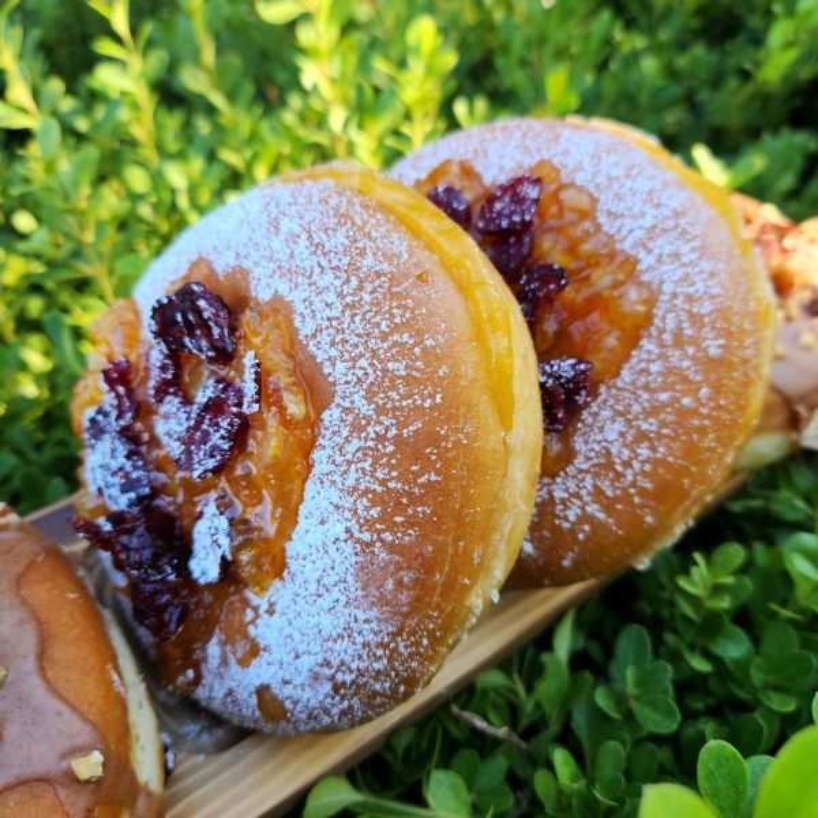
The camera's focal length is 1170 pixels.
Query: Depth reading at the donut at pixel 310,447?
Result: Approximately 18.9 centimetres
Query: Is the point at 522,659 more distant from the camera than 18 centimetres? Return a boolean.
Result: True
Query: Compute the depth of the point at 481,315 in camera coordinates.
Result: Approximately 18.4 centimetres
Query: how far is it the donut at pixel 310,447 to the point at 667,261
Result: Approximately 7.0 centimetres
